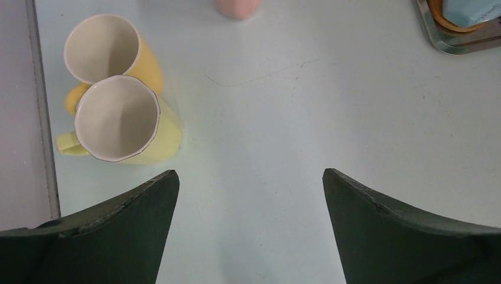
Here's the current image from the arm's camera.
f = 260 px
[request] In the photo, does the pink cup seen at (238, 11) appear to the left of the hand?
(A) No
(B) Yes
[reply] B
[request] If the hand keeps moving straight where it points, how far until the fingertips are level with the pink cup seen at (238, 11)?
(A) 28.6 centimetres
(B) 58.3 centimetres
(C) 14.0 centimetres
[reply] A
